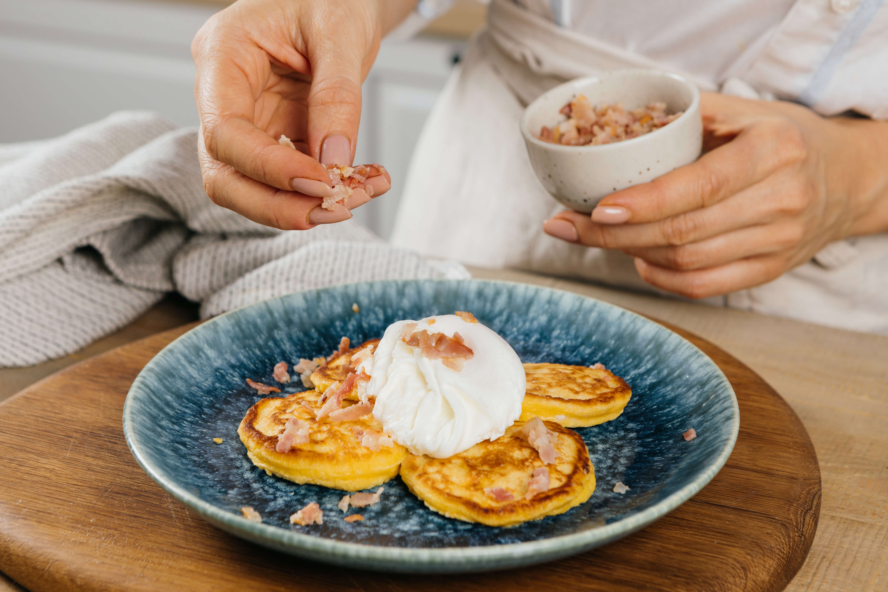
Actual length of the white ceramic bowl, please. -> approximately 9.0 centimetres
Depth check: which is nearer the camera, the crispy bacon piece located at (439, 346) or the white ceramic bowl? -> the crispy bacon piece
So which is larger, the pumpkin pancake located at (502, 478) or else the crispy bacon piece located at (439, 346)? -> the pumpkin pancake
